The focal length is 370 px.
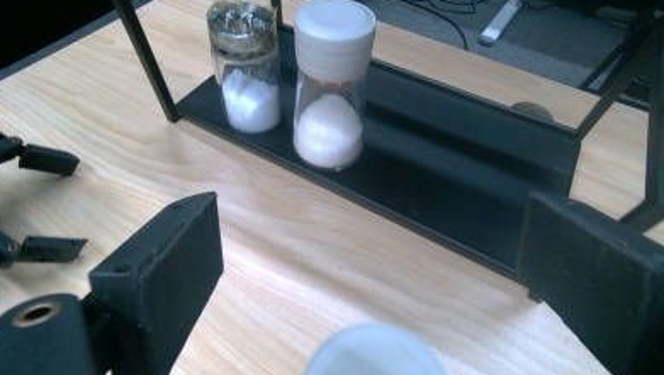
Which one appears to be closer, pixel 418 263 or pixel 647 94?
pixel 418 263

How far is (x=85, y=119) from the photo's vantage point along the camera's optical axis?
15.18 inches

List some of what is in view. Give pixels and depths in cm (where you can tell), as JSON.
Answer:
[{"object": "taller white-lidded jar", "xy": [332, 82], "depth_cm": 26.1}, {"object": "clear-lidded jar", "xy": [245, 67]}]

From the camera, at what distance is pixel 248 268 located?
293 mm

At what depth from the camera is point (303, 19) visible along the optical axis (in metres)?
0.242

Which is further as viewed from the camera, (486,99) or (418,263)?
(486,99)

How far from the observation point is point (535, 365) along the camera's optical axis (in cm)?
25.8

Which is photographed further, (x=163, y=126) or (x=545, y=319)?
(x=163, y=126)

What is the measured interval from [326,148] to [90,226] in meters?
0.209

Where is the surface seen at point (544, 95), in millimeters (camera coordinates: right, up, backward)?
(261, 113, -449)

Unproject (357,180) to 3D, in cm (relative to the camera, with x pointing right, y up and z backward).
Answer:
(2.3, 0.6, -33.8)

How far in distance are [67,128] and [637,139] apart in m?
0.616

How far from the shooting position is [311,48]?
24.3cm

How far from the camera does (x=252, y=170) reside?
35.5 cm

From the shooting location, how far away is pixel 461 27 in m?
1.772

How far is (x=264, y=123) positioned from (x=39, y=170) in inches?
7.81

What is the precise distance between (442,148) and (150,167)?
11.19 inches

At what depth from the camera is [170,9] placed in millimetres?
527
